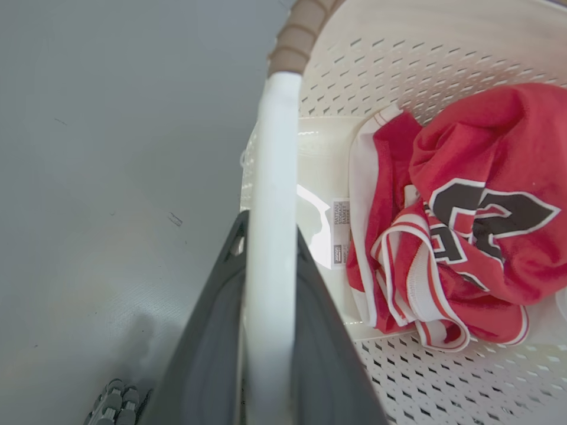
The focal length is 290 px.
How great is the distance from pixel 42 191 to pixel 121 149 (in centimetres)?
7.7

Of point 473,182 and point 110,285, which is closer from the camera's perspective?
point 473,182

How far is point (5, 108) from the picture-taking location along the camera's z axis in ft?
0.744

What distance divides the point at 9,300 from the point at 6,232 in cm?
5.9

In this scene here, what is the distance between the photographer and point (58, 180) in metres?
0.233

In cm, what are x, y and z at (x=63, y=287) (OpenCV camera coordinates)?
(-19.2, 6.6, 23.4)

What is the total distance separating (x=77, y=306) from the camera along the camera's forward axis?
23.7 centimetres

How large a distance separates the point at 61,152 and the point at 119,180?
0.056 metres

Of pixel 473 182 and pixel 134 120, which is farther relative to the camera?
pixel 134 120

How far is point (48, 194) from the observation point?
0.754 ft

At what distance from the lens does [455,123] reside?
0.564 ft

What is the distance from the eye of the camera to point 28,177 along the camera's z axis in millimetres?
227

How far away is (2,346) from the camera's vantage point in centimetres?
22.0

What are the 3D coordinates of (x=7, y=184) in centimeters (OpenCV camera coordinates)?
(-23.9, -2.4, 22.3)

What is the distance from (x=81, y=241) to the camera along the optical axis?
9.30 inches

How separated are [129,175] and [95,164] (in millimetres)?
31

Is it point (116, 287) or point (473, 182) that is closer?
point (473, 182)

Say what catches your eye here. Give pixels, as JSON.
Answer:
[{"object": "small printed label", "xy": [339, 232]}]
